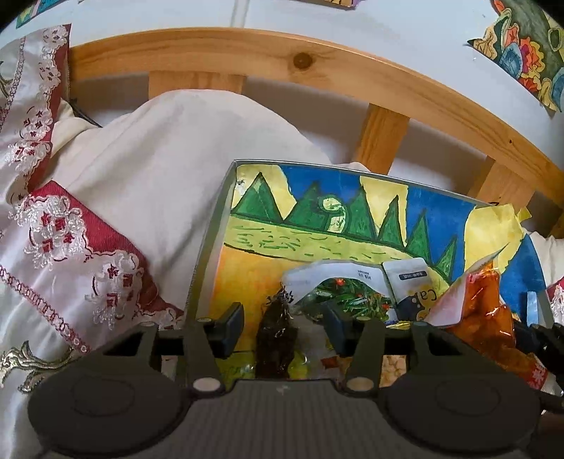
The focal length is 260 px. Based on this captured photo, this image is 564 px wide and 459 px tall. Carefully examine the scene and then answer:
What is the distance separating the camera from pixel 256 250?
212 millimetres

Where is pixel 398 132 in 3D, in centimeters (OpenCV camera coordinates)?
(12.9, -12.7, 25.5)

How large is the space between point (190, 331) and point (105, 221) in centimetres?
12.7

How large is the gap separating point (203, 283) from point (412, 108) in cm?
27.2

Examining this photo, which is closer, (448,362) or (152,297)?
(448,362)

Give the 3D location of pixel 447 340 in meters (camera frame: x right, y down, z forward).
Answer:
(0.059, 0.034, 0.076)

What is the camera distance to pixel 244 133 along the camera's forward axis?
227 mm

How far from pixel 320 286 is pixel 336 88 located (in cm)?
20.2

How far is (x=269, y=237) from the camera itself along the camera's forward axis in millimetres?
220

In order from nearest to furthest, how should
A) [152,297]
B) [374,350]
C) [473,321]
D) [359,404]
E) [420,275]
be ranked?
[359,404], [374,350], [473,321], [152,297], [420,275]

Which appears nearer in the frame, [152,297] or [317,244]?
[152,297]

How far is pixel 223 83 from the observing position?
24.0cm

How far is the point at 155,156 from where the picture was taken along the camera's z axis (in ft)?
0.64

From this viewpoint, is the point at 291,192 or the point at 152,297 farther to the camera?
the point at 291,192

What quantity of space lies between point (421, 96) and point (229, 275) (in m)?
0.27

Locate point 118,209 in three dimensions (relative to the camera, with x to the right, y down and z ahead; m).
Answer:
(-0.125, -0.027, 0.169)

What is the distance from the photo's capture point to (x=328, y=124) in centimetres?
27.1

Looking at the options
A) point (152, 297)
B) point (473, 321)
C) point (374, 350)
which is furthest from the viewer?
point (152, 297)

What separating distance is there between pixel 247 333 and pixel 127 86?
32.2 cm

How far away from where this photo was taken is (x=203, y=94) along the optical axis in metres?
0.22

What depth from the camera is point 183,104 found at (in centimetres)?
20.8

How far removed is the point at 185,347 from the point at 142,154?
0.18 metres

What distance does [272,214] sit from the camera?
232 millimetres
